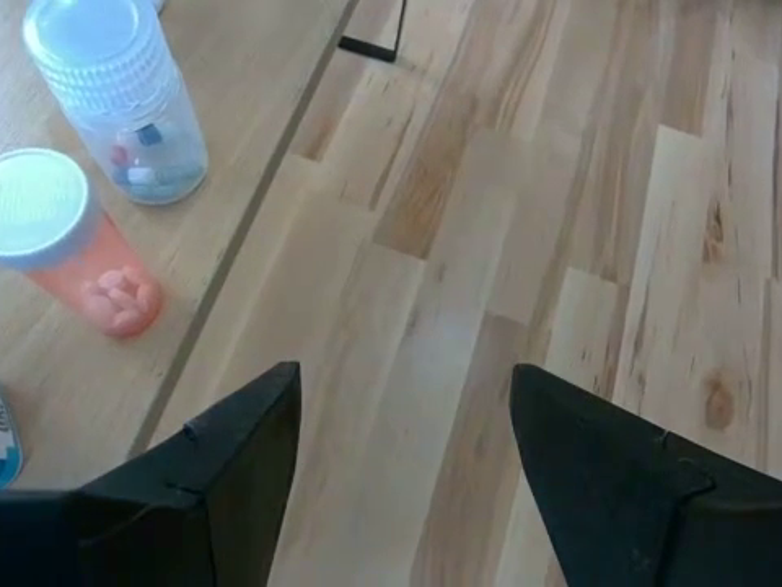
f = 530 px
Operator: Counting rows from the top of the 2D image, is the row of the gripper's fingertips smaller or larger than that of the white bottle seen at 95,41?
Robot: larger
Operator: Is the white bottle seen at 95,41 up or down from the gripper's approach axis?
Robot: up
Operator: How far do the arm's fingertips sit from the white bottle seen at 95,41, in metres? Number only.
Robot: 0.116
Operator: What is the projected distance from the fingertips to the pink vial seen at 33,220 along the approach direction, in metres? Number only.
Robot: 0.013
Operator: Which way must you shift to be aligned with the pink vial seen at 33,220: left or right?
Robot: left
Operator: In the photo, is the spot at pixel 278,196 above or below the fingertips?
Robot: above
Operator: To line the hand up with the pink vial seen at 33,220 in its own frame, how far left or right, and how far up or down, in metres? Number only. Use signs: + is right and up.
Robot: [-0.081, 0.033]
